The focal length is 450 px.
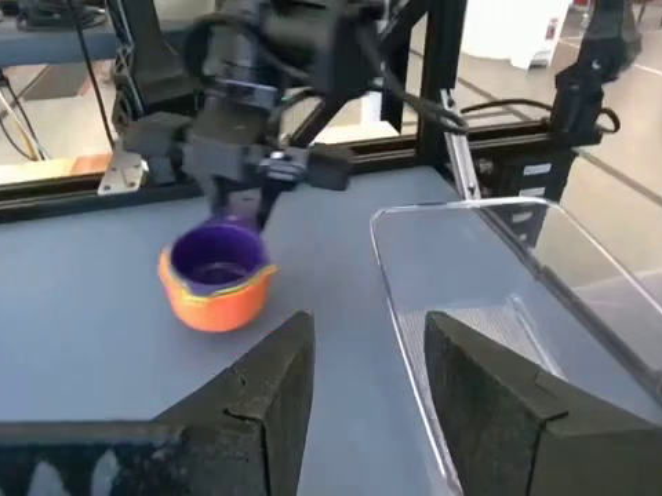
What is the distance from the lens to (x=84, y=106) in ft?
10.157

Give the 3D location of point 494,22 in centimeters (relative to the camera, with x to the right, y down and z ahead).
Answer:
(129.7, -179.1, 354.5)

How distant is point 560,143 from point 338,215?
0.380 metres

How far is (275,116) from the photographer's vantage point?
0.343m

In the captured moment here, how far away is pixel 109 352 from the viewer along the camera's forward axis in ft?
1.194

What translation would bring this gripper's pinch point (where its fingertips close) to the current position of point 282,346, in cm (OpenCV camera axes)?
(-1.9, -0.2, -2.6)

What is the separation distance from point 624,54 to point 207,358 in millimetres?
638

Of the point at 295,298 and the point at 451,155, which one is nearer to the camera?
the point at 295,298

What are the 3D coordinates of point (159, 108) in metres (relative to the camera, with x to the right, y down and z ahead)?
(-0.194, -0.158, 0.502)

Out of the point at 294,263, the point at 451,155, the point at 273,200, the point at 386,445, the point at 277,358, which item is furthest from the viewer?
the point at 451,155

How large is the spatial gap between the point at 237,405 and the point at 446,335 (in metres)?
0.046

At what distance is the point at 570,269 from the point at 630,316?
0.060 meters

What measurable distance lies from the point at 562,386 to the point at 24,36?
0.971m

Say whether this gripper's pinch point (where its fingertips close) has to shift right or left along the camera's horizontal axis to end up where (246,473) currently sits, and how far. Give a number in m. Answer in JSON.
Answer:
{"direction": "left", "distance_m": 0.019}

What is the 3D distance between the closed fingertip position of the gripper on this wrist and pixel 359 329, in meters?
0.276

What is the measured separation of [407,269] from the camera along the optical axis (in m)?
0.397

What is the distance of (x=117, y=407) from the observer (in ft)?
1.054

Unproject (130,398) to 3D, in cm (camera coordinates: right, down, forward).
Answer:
(-14.8, 11.2, 32.6)

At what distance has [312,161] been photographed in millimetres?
361

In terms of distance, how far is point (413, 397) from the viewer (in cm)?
32.7

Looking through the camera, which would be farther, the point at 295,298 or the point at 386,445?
the point at 295,298

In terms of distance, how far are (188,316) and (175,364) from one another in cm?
4.5

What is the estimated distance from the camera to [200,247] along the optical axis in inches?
14.90

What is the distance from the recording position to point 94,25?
77.9cm

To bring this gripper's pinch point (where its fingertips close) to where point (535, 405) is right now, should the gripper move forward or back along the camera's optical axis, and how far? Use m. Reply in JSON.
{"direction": "back", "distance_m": 0.048}

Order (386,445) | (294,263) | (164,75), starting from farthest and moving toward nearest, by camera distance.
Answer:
1. (164,75)
2. (294,263)
3. (386,445)

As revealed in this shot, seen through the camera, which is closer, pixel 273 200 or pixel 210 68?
pixel 210 68
